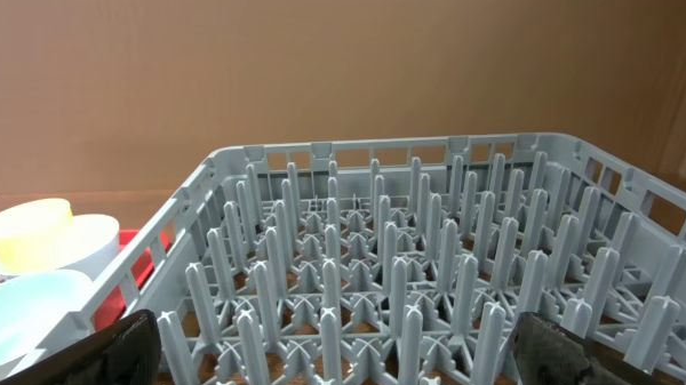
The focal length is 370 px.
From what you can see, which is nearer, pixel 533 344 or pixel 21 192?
pixel 533 344

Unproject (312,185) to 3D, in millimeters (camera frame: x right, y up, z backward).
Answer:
(-42, 9, -513)

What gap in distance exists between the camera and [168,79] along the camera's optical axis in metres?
0.569

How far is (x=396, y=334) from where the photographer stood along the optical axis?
304 mm

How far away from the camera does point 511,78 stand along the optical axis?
1.880ft

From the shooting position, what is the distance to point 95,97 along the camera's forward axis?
1.898 ft

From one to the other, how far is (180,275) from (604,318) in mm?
383

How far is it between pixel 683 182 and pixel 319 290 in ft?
2.134

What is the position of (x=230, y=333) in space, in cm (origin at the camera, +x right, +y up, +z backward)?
(-9.9, -12.3, -32.2)

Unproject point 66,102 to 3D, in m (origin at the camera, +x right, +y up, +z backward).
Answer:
(-0.442, 0.145, -0.582)

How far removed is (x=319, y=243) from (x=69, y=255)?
0.853 feet

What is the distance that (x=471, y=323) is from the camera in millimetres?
323

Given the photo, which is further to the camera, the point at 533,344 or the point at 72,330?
the point at 72,330

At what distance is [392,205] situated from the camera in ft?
1.683

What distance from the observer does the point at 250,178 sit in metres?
0.485

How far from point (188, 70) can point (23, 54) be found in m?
0.250

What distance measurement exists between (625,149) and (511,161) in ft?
0.842

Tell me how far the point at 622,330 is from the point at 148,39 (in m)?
0.669

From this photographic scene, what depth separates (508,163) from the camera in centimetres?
52.6

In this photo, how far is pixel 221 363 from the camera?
0.279m

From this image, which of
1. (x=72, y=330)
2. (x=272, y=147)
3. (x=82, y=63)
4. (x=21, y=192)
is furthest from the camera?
(x=21, y=192)

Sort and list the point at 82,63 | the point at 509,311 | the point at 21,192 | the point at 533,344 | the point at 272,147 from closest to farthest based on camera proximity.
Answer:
the point at 533,344
the point at 509,311
the point at 272,147
the point at 82,63
the point at 21,192

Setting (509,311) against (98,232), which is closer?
(509,311)
